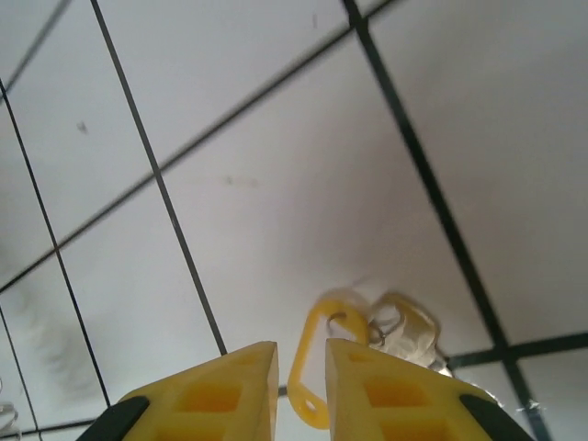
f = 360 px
The camera sees the spot at (274, 74) at a depth of 12.1 centimeters.
Of the spot at (132, 134) and the spot at (46, 186), the lower depth value goes to the spot at (132, 134).
Of the two, the spot at (469, 114) and the spot at (91, 216), the one nearest the camera is the spot at (469, 114).
The straight-line distance between the spot at (441, 251) and the spot at (469, 114) is 3.7 centimeters.
The spot at (46, 186) and the spot at (91, 216) are 4.5 centimeters apart.
The 3D distance between the spot at (274, 74) and the spot at (60, 102) comes to 13.4 centimeters.
